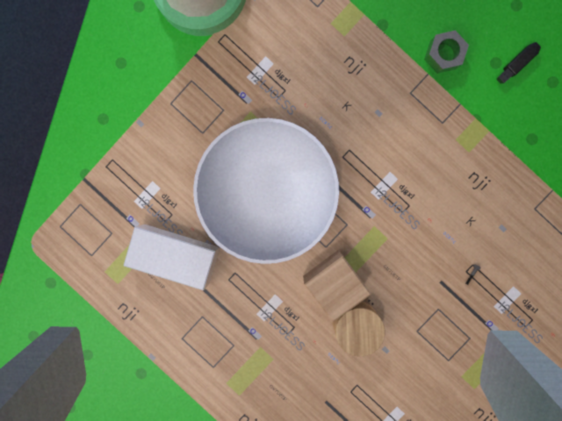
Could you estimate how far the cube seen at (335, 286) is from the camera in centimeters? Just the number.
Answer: 40.1
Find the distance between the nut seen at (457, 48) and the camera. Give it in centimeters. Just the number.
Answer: 42.5
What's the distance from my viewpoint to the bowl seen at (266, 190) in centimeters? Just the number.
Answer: 43.9
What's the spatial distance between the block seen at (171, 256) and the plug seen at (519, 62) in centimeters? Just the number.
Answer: 37.2
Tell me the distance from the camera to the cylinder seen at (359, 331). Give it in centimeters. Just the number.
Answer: 41.3
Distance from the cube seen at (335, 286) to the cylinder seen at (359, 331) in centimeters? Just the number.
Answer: 5.0
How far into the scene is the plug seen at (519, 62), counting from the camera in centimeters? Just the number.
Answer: 42.3
